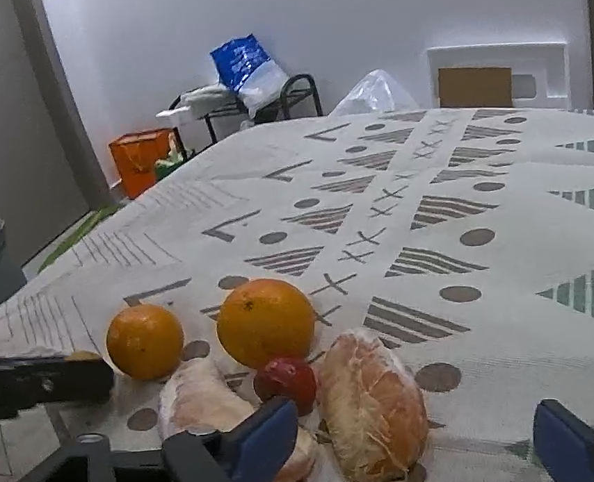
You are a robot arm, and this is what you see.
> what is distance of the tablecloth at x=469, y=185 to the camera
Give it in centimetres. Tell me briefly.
Around 30cm.
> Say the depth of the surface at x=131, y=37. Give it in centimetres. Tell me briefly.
The camera is 228cm from the surface at x=131, y=37.
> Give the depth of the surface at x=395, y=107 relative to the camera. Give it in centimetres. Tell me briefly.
About 157cm from the camera.
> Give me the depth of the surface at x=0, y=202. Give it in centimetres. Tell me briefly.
Close to 231cm.
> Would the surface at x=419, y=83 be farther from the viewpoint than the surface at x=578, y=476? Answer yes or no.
yes
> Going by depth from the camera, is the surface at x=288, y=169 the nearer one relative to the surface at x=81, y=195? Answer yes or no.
yes
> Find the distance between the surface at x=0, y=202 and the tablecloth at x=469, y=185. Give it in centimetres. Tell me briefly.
That's roughly 259cm.
